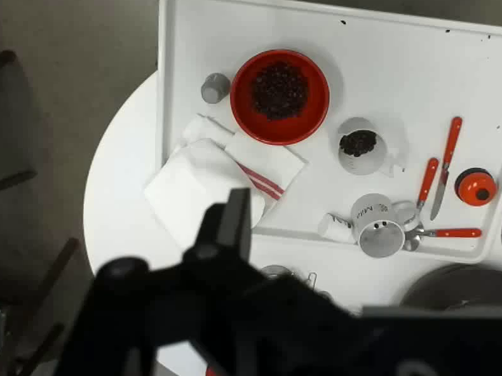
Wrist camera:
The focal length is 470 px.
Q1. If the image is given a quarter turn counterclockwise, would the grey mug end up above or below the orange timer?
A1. below

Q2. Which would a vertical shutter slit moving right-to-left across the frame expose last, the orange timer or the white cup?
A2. the white cup

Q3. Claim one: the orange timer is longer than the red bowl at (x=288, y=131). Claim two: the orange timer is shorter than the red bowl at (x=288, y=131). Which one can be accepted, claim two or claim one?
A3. claim two

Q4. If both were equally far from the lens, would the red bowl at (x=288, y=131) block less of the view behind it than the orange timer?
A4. no

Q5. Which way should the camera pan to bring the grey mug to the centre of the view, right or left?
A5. right

